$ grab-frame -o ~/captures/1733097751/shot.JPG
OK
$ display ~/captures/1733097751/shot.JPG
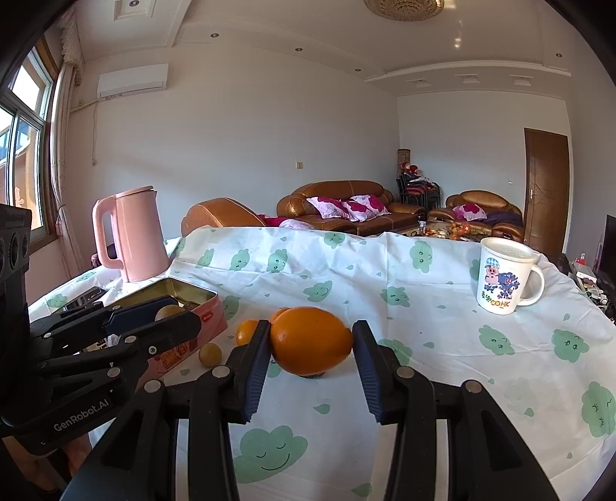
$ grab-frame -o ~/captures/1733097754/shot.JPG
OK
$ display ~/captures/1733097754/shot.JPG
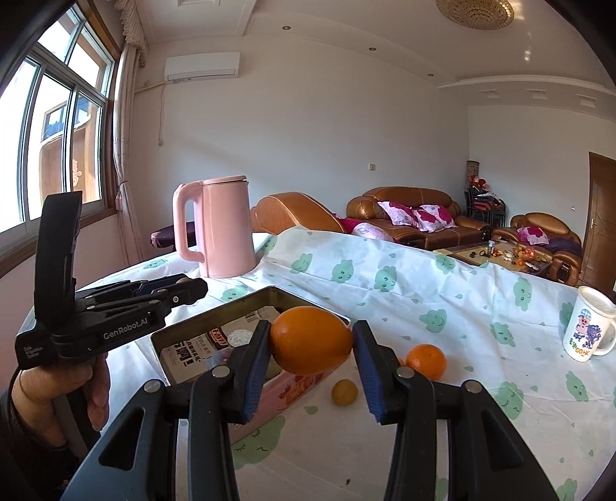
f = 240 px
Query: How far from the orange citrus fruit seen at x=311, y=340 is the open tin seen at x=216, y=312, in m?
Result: 0.23 meters.
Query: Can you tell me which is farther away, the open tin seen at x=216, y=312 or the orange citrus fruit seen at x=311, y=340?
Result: The open tin.
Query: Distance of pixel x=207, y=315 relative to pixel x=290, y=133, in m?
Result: 2.55 meters.
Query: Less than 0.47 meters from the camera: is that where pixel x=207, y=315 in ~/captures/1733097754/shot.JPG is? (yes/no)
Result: Yes.
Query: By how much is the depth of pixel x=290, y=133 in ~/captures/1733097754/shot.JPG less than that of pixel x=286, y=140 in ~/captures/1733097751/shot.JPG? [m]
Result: 0.43 meters.
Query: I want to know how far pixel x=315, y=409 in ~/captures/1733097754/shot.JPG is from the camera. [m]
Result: 0.20 meters.
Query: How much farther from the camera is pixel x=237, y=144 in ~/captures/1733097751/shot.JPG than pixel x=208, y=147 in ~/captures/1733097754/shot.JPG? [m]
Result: 0.35 meters.
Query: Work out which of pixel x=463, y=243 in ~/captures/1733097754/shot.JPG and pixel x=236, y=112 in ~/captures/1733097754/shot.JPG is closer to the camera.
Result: Pixel x=236, y=112 in ~/captures/1733097754/shot.JPG.
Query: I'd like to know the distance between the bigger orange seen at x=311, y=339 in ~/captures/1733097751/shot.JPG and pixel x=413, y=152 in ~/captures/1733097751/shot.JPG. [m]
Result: 4.98 meters.
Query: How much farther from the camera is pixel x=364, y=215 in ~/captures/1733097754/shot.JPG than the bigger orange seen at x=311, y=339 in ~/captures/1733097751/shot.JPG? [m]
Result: 2.49 meters.
